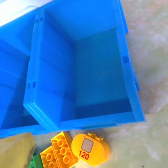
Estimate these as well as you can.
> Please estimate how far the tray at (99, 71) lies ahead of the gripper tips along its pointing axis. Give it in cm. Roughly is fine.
21 cm.
